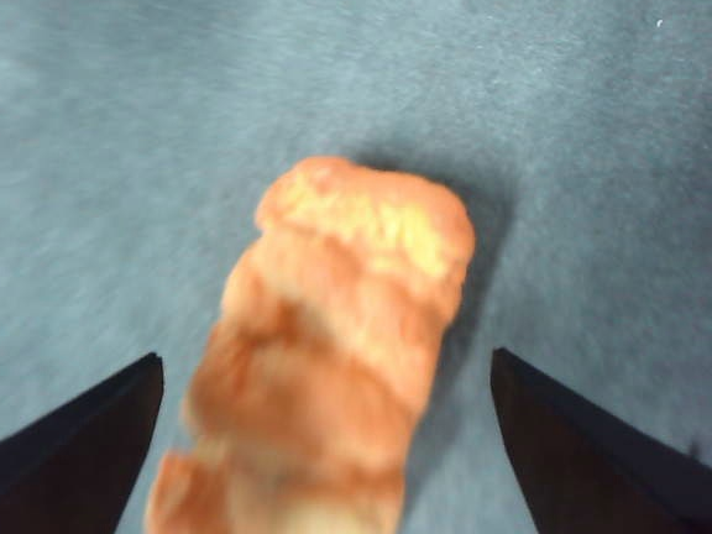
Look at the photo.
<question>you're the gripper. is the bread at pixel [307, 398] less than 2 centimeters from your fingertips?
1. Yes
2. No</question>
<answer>1</answer>
